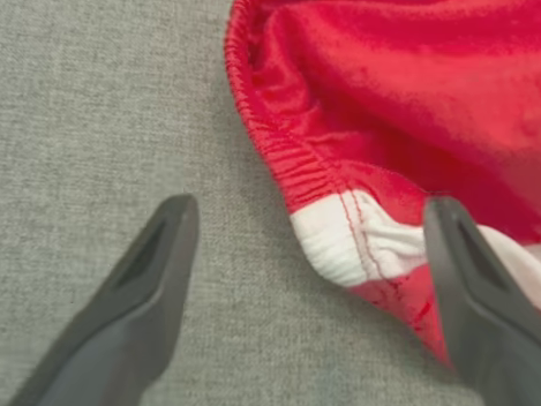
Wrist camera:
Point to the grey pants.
I can't see the grey pants here.
If you stretched a string from the surface at (404, 374) straight to the surface at (425, 91), how long would it be (cm)?
The real-world distance between the surface at (404, 374) and the surface at (425, 91) is approximately 7.5 cm.
Work out how far the surface at (369, 170) is from the camera's viewpoint. Use cm.
The surface at (369, 170) sits 15.4 cm from the camera.
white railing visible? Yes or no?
no
Estimate the distance between the camera and the gathered waistband at (353, 237). Use cm.
In this image, the depth of the gathered waistband at (353, 237) is roughly 13.7 cm.
